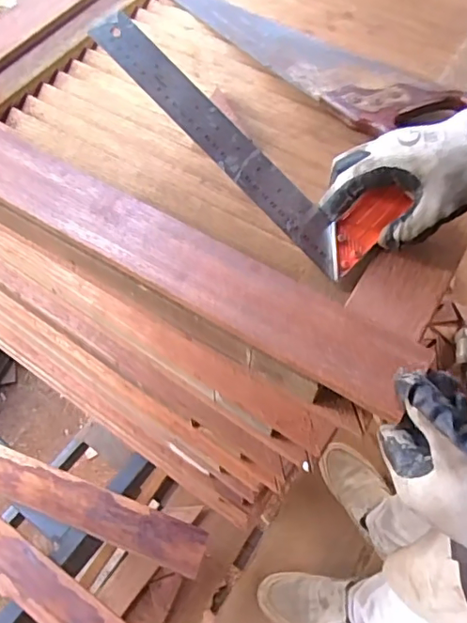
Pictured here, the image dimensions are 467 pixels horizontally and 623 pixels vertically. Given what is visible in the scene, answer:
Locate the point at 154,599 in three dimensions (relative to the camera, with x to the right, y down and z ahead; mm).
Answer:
(-157, 574, 1022)

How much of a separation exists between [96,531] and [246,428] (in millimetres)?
381

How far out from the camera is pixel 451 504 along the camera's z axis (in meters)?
0.322

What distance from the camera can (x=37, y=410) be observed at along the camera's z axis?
6.639ft

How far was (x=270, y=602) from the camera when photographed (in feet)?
3.256

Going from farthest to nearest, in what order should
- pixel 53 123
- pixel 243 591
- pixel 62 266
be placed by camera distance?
pixel 243 591 → pixel 53 123 → pixel 62 266

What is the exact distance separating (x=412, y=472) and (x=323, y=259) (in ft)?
0.595

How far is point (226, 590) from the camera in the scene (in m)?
1.051

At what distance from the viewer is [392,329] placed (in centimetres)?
41.0

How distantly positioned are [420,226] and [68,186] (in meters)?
0.303

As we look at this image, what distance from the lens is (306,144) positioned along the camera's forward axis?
557mm

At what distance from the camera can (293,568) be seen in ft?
3.534

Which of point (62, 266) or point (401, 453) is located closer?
point (401, 453)

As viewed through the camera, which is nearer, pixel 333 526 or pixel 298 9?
pixel 298 9

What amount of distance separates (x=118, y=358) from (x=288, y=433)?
0.195 metres

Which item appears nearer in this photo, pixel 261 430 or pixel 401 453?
pixel 401 453

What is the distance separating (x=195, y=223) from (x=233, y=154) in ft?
0.267

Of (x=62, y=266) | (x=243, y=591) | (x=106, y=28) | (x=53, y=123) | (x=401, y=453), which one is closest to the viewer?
(x=401, y=453)

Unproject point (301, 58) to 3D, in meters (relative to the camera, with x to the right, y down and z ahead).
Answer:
(0.075, -0.283, 0.595)

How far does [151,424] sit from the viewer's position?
601 mm

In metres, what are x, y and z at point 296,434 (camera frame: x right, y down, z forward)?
(0.052, 0.102, 0.434)

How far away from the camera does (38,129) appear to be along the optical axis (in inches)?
21.82

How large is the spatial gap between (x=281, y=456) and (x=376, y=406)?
0.132 metres
